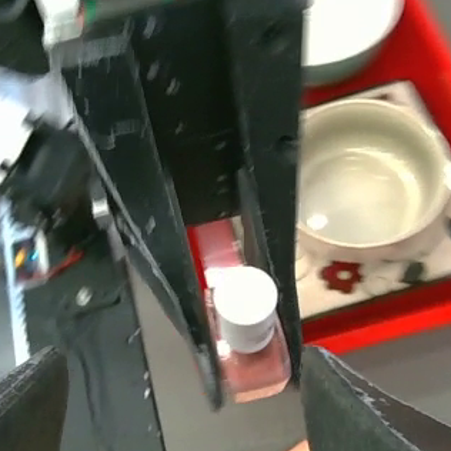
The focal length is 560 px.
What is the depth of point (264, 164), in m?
0.168
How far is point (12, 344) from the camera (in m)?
0.565
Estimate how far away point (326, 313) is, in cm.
48.0
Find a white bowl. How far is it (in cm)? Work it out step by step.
Position in the image: (380, 177)
Endpoints: (376, 260), (384, 102)
Apparent size = √((384 − 376)² + (260 − 102)²) = 158 px
Actual size ≈ 14.1 cm
Depth = focal length × actual size ÷ apparent size = 560 × 14.1 ÷ 158 = 50.0 cm
